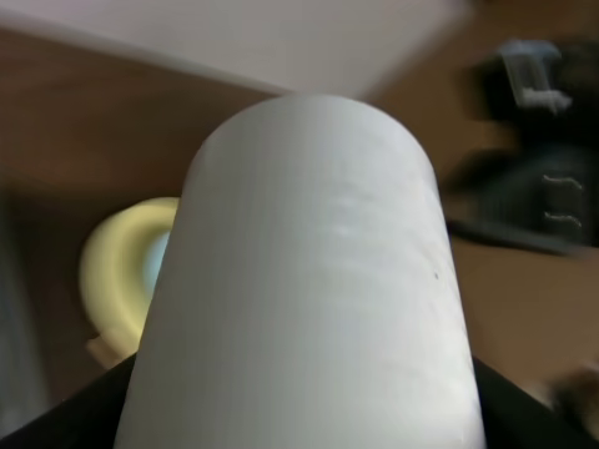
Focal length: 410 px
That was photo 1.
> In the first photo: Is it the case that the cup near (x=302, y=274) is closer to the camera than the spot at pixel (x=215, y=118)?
Yes.
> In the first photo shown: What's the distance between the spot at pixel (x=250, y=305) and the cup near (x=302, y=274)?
10mm.
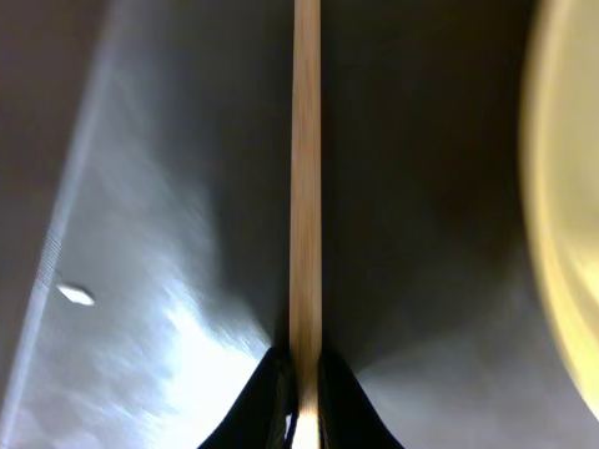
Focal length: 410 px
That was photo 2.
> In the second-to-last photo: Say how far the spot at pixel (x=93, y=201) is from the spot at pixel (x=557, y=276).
885mm.
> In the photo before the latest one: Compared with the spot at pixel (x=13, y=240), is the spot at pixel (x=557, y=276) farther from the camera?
Yes.
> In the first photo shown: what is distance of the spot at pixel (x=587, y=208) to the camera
223mm.
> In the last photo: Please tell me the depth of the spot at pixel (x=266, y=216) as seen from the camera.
83mm.
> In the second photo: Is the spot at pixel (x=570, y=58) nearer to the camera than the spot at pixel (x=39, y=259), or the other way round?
The spot at pixel (x=570, y=58).
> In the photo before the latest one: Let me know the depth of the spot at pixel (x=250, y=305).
66mm.
